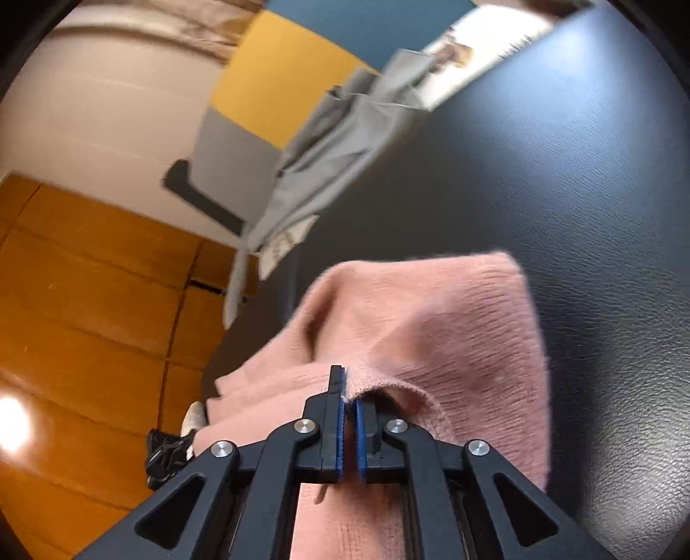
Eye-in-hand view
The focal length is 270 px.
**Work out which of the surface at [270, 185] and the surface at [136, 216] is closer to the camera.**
Between the surface at [270, 185] and the surface at [136, 216], the lens is nearest to the surface at [270, 185].

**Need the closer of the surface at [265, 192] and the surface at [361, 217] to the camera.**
Of the two, the surface at [265, 192] and the surface at [361, 217], the one nearest the camera is the surface at [361, 217].

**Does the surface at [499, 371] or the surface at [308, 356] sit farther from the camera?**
Of the surface at [499, 371] and the surface at [308, 356], the one sitting further away is the surface at [308, 356].

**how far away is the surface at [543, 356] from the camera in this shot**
The surface at [543, 356] lies at roughly 3.1 in from the camera.

